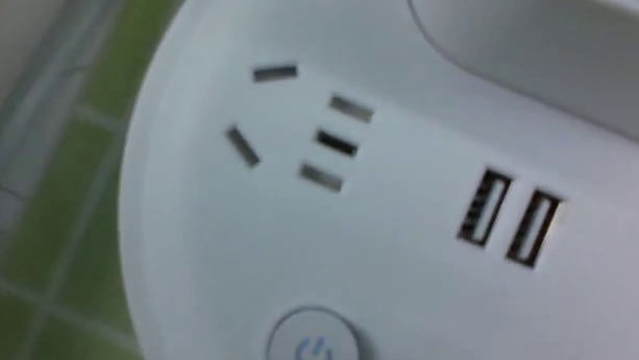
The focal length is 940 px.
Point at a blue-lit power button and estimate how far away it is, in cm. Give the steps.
Position in the image: (312, 343)
Opposite edges: (267, 354), (359, 354)
Span in pixels = 359 - 267 = 92 px
Physical span ≈ 1.5 cm
Distance from the camera = focal length × physical span / span in pixels = 940 × 1.5 / 92 = 15.3 cm
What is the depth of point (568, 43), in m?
0.12
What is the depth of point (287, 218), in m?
0.16
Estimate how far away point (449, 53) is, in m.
0.15
